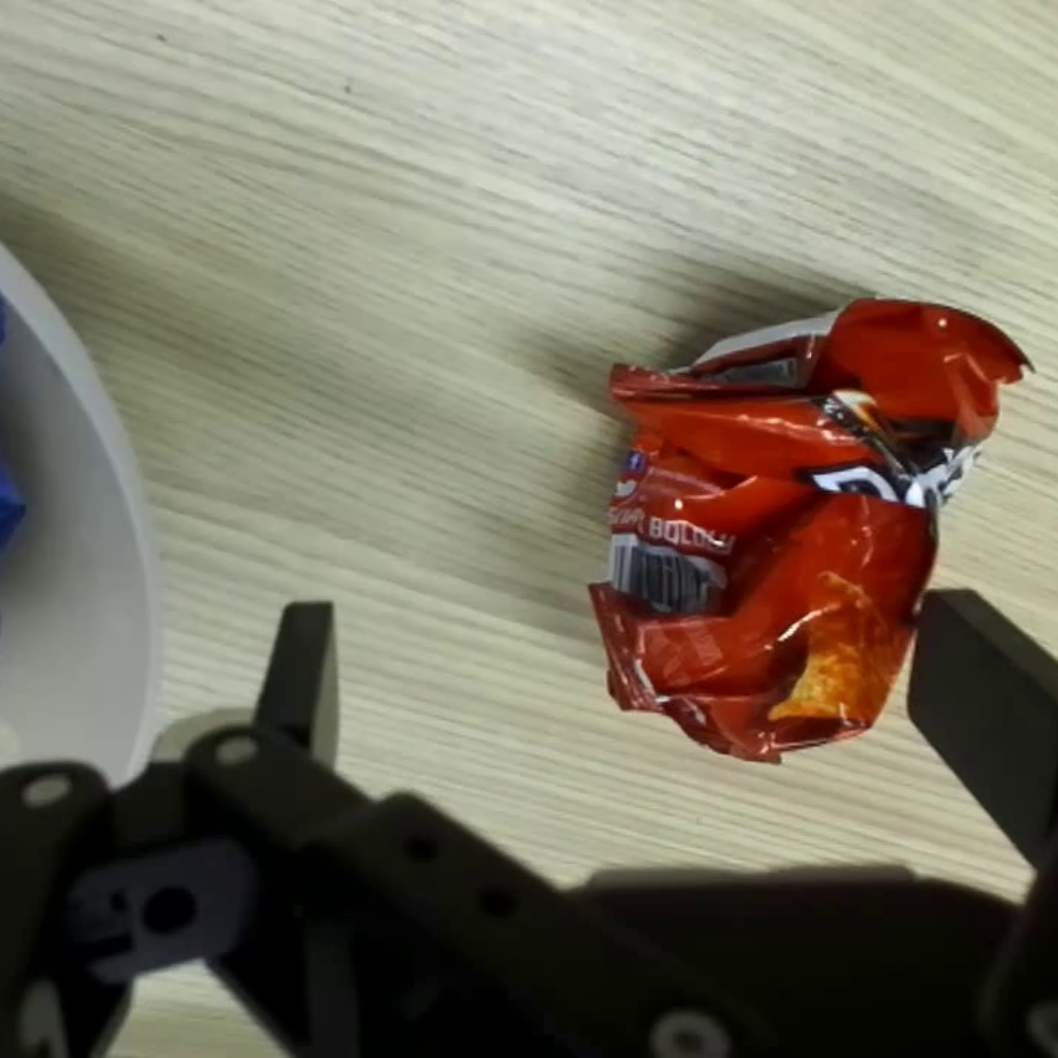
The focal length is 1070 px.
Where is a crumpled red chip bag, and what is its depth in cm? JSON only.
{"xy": [783, 544], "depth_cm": 25.4}
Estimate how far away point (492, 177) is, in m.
0.261
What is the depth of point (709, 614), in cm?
25.5
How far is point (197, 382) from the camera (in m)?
0.270
